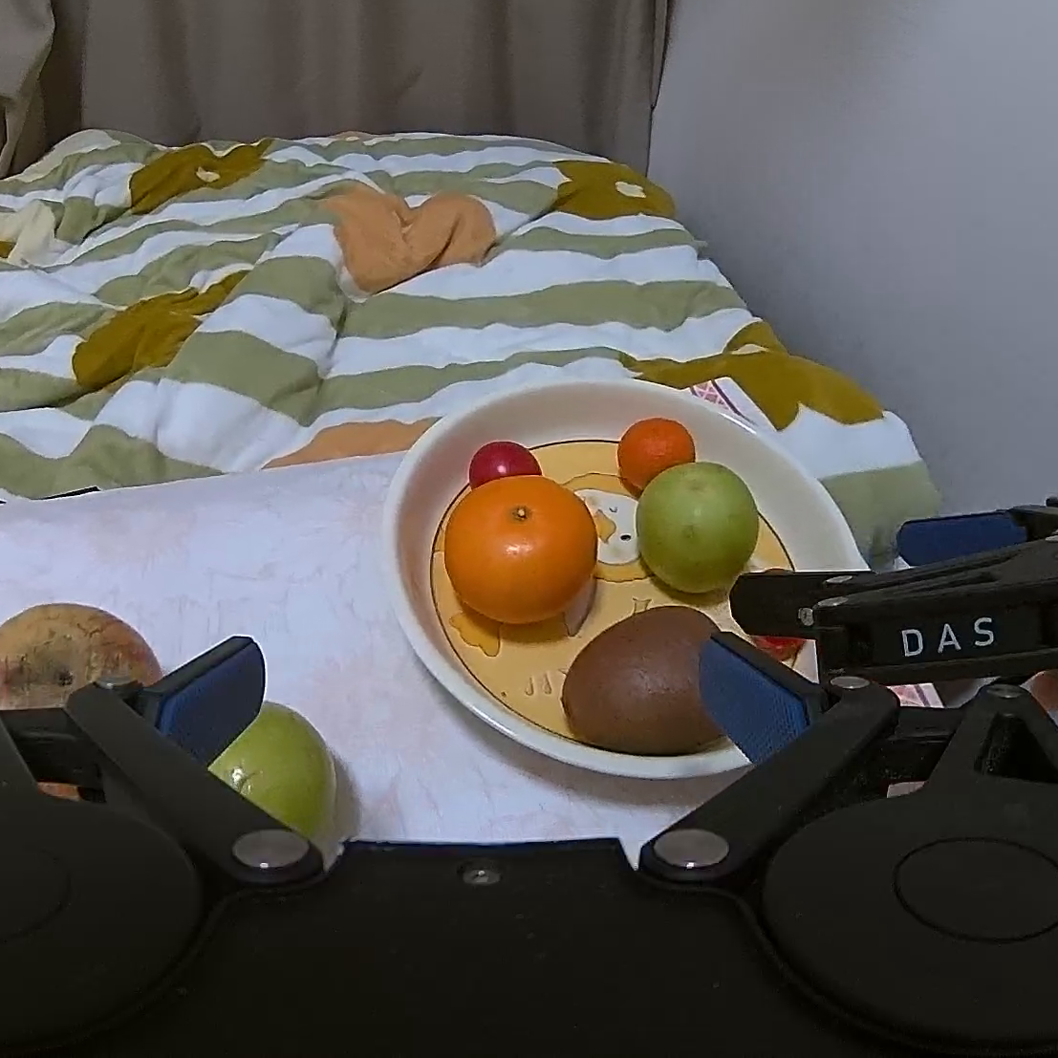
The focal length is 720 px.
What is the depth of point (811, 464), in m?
0.503
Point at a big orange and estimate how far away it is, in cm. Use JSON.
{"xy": [521, 538], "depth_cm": 25.3}
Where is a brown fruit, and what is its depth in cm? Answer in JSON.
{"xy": [633, 689], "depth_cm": 22.3}
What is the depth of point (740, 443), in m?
0.329
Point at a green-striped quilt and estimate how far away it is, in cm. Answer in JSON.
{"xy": [128, 309], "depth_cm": 72.7}
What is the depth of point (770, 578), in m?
0.195
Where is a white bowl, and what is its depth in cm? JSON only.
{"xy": [531, 417], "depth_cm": 33.6}
